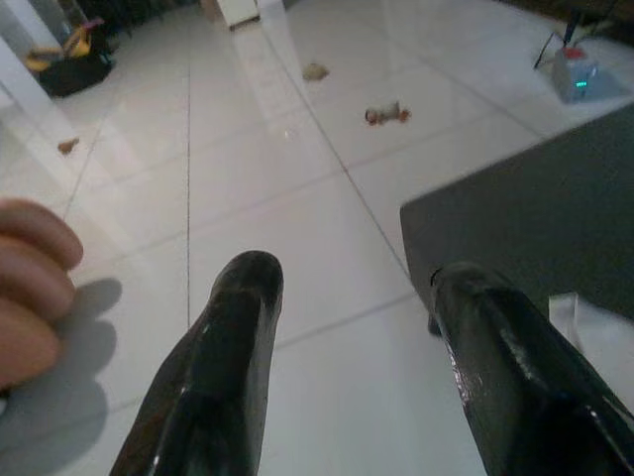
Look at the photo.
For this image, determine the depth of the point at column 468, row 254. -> I'd say 0.499 metres.
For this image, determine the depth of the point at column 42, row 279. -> I'd say 1.013 metres.
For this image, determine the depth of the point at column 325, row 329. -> I'd say 0.930 metres.
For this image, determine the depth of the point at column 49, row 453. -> I'd say 0.892 metres.
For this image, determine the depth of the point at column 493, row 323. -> I'd say 0.071 metres.
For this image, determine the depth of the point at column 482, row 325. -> I'd say 0.074 metres.
